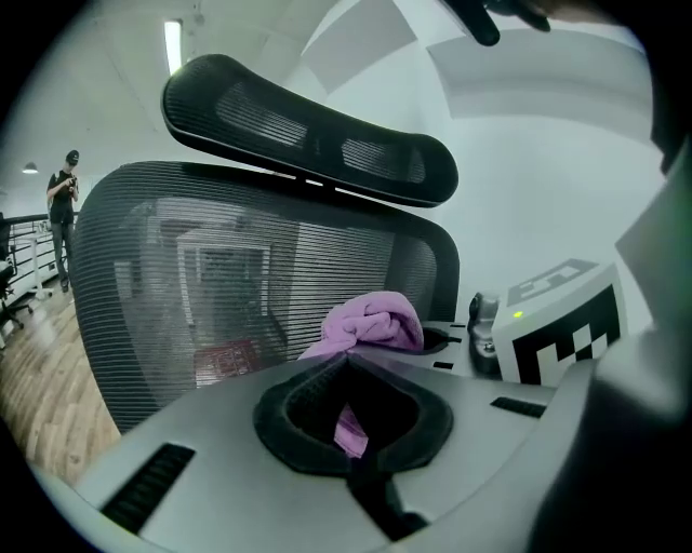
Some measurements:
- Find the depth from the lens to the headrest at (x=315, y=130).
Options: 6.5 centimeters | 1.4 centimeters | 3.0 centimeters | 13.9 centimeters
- 13.9 centimeters
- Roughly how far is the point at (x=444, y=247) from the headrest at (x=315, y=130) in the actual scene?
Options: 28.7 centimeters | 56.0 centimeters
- 28.7 centimeters
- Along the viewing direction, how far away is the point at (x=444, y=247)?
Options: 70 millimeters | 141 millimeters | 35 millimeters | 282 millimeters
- 282 millimeters
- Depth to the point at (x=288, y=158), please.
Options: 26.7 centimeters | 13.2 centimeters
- 13.2 centimeters
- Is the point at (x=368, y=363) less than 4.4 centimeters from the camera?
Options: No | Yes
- No
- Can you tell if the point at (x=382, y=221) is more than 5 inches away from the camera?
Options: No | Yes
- Yes
